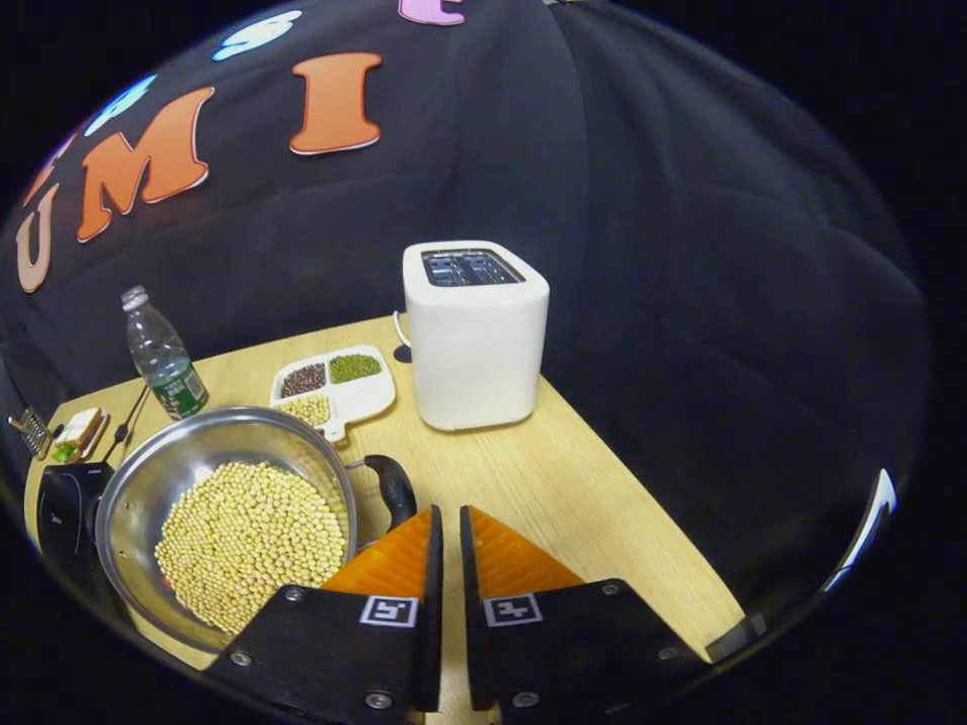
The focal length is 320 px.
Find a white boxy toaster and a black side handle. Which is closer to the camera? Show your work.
White boxy toaster: at (472, 288), depth ≈ 23.8 cm
Black side handle: at (392, 481), depth ≈ 18.2 cm
Compare the depths: 18.2 < 23.8
Answer: black side handle
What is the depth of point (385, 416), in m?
0.340
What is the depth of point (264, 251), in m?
0.484
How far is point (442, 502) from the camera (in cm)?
24.2
